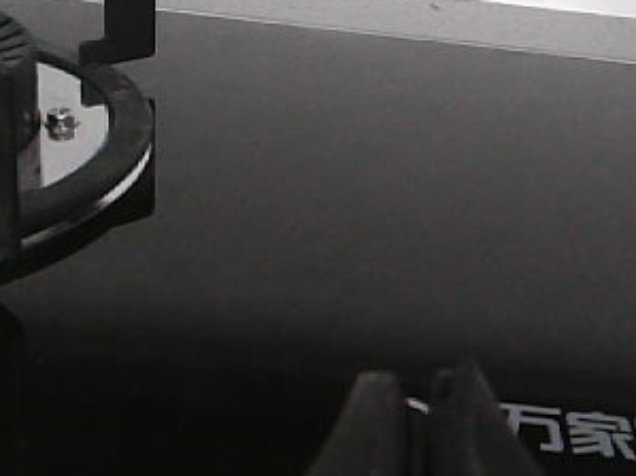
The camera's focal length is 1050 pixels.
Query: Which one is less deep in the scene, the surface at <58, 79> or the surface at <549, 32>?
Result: The surface at <58, 79> is closest.
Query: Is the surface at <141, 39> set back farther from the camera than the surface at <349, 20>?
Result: No
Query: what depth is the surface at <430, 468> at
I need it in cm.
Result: 9.1 centimetres from the camera.
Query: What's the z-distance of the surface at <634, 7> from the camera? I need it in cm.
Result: Roughly 54.6 centimetres.
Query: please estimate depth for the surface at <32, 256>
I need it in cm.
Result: Around 29.6 centimetres.
